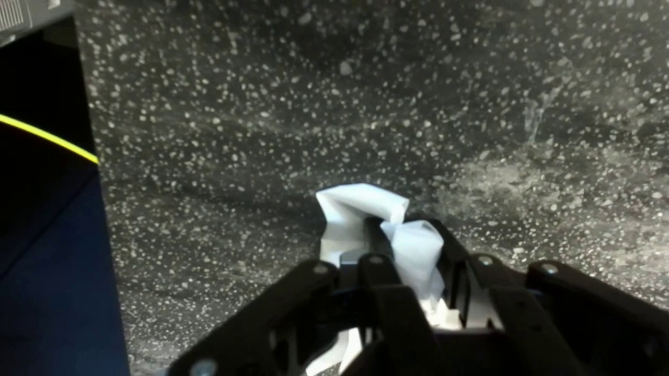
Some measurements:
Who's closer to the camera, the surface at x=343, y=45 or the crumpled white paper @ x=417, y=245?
The surface at x=343, y=45, by the look of it.
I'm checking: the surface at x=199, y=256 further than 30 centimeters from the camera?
no
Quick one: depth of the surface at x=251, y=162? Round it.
Looks like 16 centimeters.
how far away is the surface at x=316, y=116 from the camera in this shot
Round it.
I'd estimate 14 centimeters.
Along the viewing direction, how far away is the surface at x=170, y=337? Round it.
I'd estimate 24 centimeters.
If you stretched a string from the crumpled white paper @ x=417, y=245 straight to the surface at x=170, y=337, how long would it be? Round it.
18 centimeters
